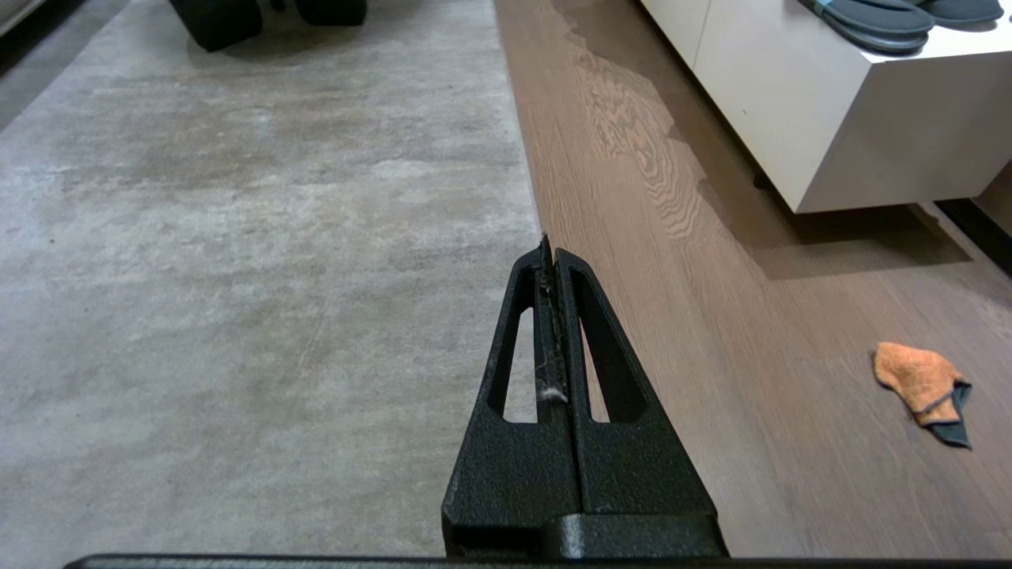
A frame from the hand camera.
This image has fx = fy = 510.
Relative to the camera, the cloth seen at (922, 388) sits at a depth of 79.5 centimeters.
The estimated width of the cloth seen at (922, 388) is 9.8 centimeters.
